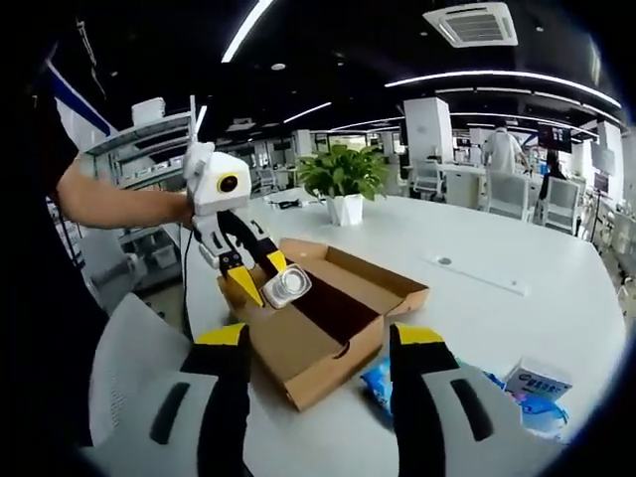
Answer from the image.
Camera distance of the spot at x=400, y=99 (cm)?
Around 467.1 cm.
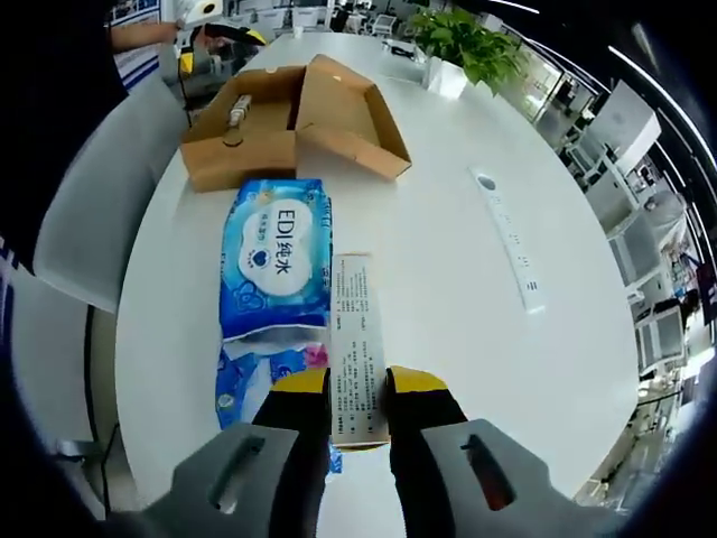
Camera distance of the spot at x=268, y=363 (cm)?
Around 16.0 cm.
